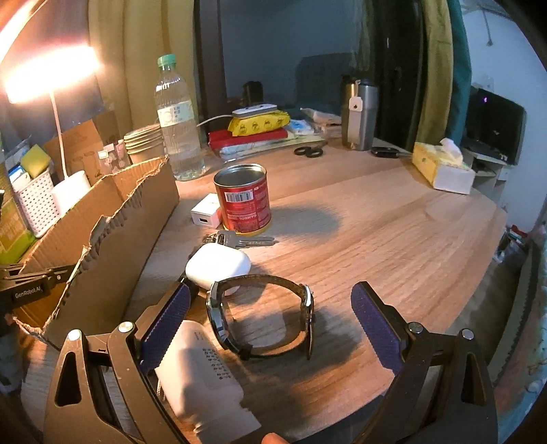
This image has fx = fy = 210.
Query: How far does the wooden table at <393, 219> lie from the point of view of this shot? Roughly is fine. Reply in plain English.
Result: In camera coordinates, the wooden table at <393, 219> has a depth of 9 inches.
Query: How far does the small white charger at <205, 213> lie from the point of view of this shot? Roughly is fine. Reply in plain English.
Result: In camera coordinates, the small white charger at <205, 213> has a depth of 9 inches.
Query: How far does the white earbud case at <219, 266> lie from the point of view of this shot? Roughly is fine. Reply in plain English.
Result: In camera coordinates, the white earbud case at <219, 266> has a depth of 6 inches.
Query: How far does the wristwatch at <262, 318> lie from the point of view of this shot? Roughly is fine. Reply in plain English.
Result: In camera coordinates, the wristwatch at <262, 318> has a depth of 6 inches.
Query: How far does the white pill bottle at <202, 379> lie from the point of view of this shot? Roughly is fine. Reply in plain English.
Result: In camera coordinates, the white pill bottle at <202, 379> has a depth of 3 inches.
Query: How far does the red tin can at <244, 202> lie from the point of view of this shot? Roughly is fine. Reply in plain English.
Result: In camera coordinates, the red tin can at <244, 202> has a depth of 8 inches.
